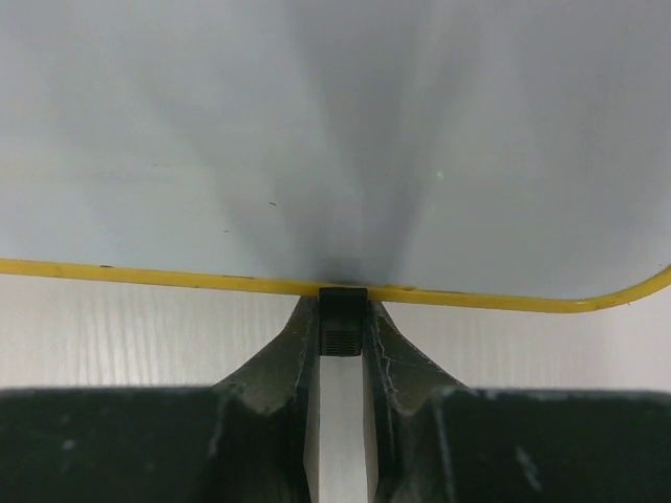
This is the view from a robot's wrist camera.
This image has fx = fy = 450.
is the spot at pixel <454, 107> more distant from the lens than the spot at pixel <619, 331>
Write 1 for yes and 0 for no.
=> 0
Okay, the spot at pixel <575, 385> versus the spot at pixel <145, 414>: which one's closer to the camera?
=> The spot at pixel <145, 414>.
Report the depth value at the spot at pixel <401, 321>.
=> Approximately 15.8 centimeters.
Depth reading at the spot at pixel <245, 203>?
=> Approximately 13.6 centimeters.
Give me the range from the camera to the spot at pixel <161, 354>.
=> Approximately 15.3 centimeters.
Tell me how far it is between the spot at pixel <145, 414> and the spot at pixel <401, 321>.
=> Approximately 13.0 centimeters.
